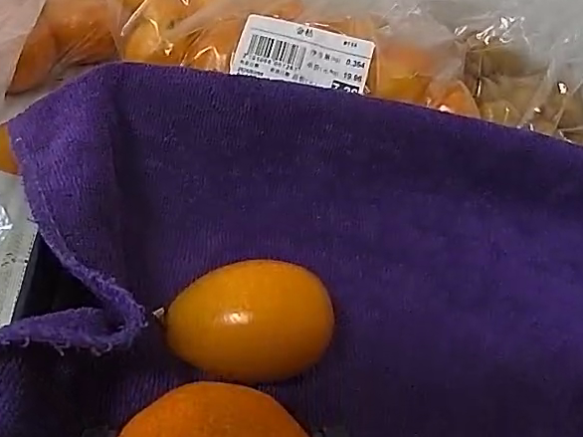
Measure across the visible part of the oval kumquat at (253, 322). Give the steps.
True span: about 4.2 cm
Edge pixels: (167, 342), (333, 305)
Span in the image = sqrt((333 - 167)^2 + (342 - 305)^2) = 170 px
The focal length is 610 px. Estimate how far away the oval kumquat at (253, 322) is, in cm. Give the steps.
Distance = focal length * true span / span in the image = 610 * 4.2 / 170 = 15.1 cm
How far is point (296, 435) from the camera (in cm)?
10.8
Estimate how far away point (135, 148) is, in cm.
19.8
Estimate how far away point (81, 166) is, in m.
0.165
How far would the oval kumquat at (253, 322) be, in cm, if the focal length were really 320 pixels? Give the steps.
Distance = focal length * true span / span in the image = 320 * 4.2 / 170 = 7.9 cm
